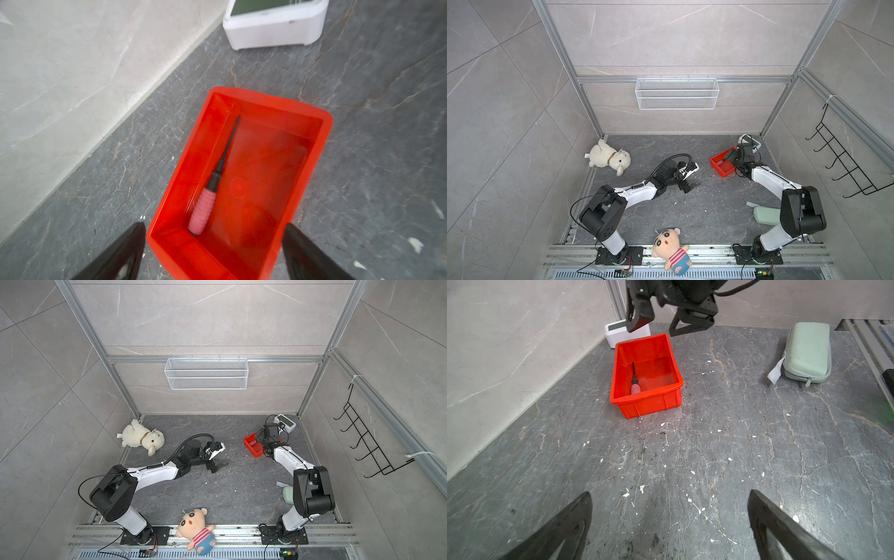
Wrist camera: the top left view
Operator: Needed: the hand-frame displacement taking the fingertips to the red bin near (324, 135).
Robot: 0.096 metres right, 0.029 metres up, 0.060 metres forward
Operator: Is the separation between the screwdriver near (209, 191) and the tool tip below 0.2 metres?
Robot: yep
